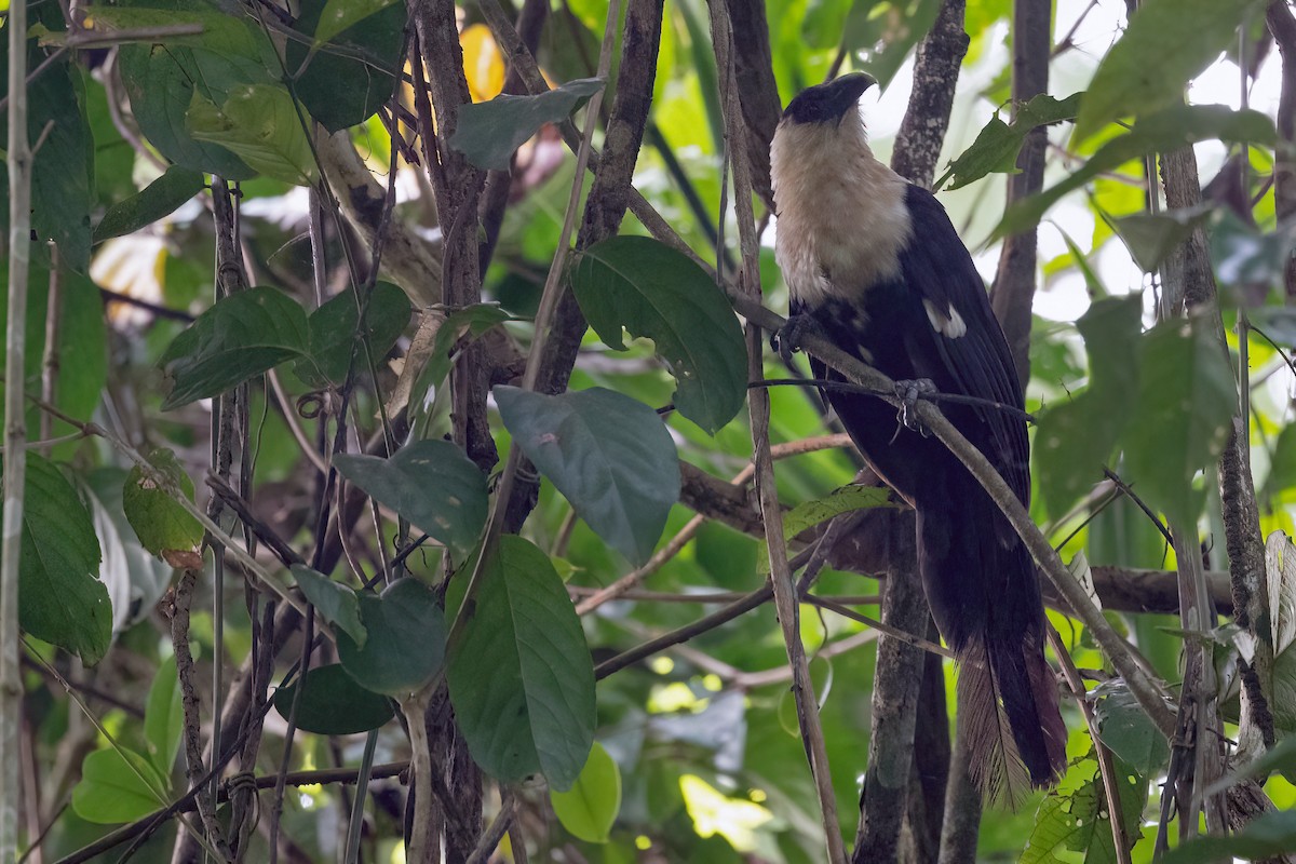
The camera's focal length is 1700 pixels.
Guess how far the bird seen at x=946, y=348 is from the lens. No need to be exact.
Answer: 96 centimeters.
Let me know the length of the bird seen at x=946, y=348. No need to be exact.
Answer: 42 centimeters.
